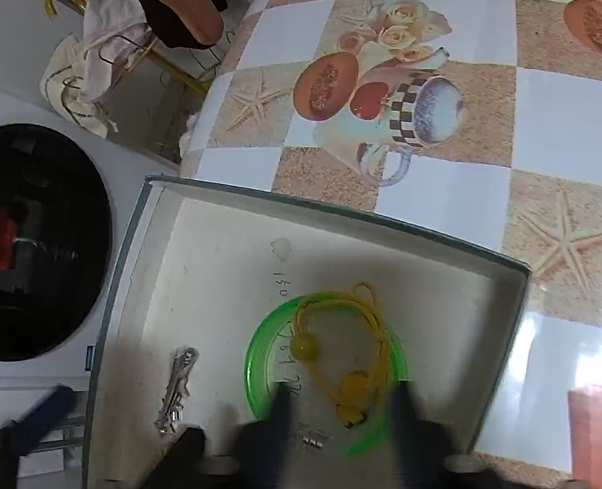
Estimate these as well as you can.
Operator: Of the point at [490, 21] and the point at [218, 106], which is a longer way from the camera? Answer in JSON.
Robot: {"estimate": "point at [218, 106]"}
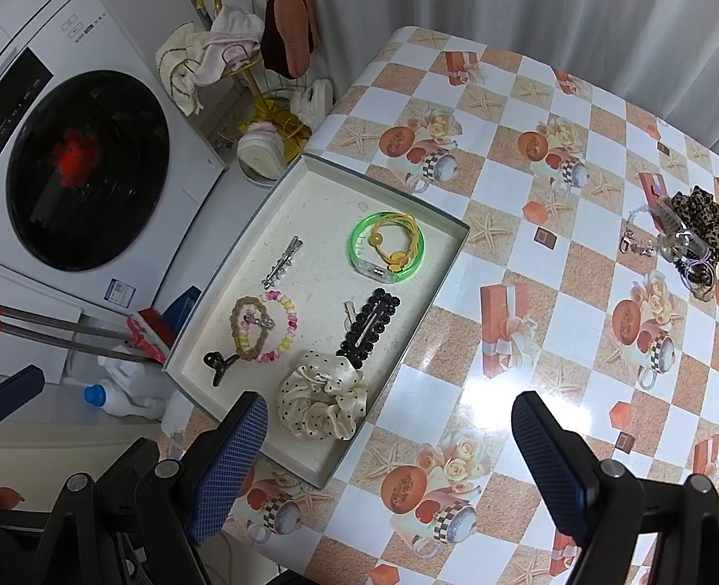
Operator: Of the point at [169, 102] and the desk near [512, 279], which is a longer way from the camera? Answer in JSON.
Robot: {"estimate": "point at [169, 102]"}
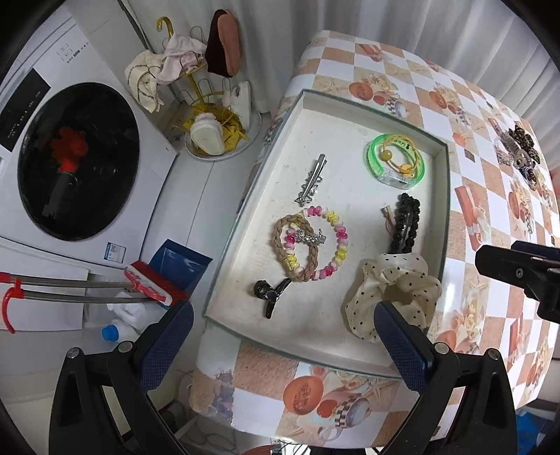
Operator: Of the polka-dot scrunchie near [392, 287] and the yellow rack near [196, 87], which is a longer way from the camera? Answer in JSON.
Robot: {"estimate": "yellow rack"}
